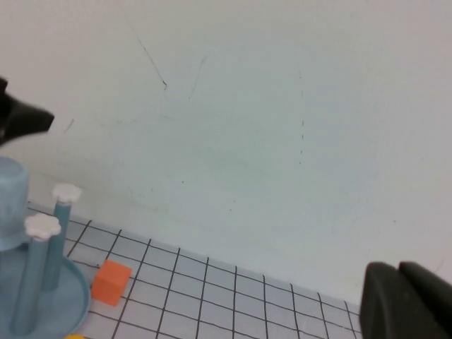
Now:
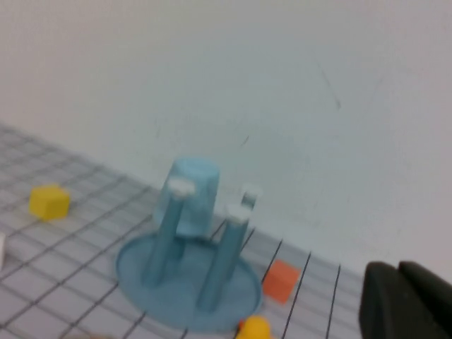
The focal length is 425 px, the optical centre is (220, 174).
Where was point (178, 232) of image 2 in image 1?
out of view
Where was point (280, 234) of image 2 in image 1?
[119, 224]
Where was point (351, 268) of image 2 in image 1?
[190, 250]
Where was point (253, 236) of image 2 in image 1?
[89, 229]
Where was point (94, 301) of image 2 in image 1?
out of view
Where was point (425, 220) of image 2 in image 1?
[253, 202]
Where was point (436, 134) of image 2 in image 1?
[258, 123]
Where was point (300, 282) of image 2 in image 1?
[136, 276]
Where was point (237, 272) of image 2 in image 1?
[64, 278]
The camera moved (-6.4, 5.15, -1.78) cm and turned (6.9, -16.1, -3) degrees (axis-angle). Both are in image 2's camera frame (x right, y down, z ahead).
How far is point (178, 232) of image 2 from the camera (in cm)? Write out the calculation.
Same point in image 1: out of view, so can't triangulate
Depth by eye ~ 45.6 cm
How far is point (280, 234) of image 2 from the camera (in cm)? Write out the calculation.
Same point in image 1: (119, 224)
Lens distortion: small
Corrected for the turn = (119, 224) rotated by (-6.9, 16.1, 3) degrees = (236, 273)
Disparity in x = 236 - 280 = -44 px
Pixels from centre = 236 - 220 = 16 px
Depth = (focal length * move right - pixels from centre * move ahead) / disparity = (425 * (-6.4) - 16 * (-1.78)) / (-44) = (-2720 - (-28.48)) / (-44) = -2691.52 / (-44) = 61.2 cm
